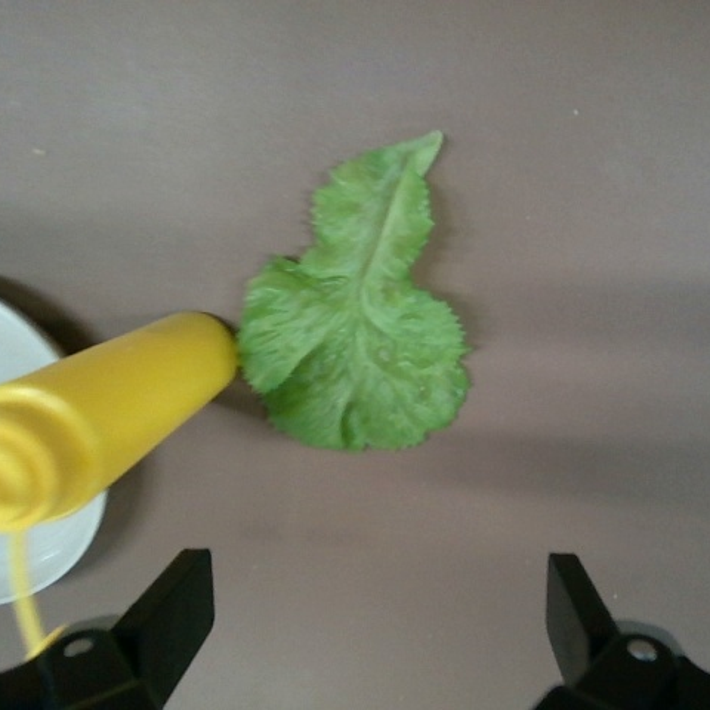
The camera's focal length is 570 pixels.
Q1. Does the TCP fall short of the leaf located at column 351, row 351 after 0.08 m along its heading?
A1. yes

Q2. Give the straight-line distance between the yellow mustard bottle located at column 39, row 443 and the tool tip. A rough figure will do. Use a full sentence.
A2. The separation between the fingertips and the yellow mustard bottle measures 0.11 m.

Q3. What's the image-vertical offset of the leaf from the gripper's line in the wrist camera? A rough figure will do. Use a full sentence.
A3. Viewed through the wrist-mounted camera, the leaf is displaced vertically from the gripper's boresight by 0.05 m up.

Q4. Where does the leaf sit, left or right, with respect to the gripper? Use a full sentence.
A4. Relative to the gripper, the leaf is on the left.

